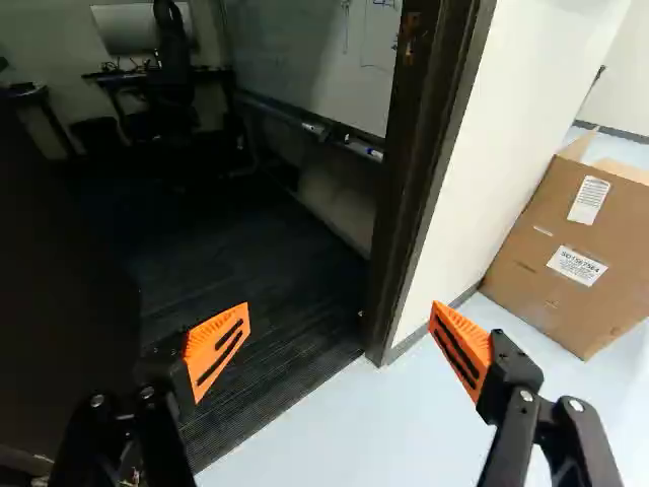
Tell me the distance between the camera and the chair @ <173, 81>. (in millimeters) 1796
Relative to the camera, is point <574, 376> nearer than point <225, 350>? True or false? False.
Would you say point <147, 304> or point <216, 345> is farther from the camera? point <147, 304>
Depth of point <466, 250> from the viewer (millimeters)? 826
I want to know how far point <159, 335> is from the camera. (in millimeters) 1085
